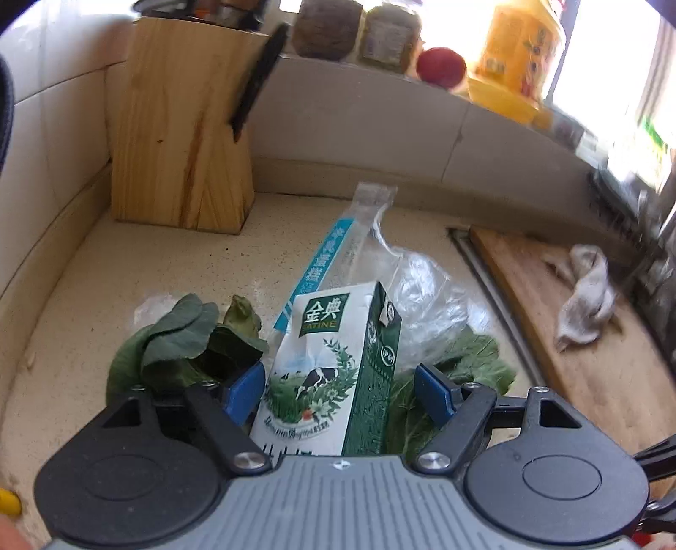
the counter seen at (126,270) → the surface at (575,167) length: 664 millimetres.
farther from camera (the surface at (575,167) vs the counter seen at (126,270)): The surface at (575,167).
the green milk carton seen at (333,372) depth from viewpoint: 130 millimetres.
sensor-to-surface at (562,82) distance: 418 millimetres.
sensor-to-surface at (138,92) distance: 198 millimetres.
nearer the camera, the surface at (407,336) or the surface at (423,125): The surface at (407,336).
depth reading for the surface at (539,268): 341 millimetres.
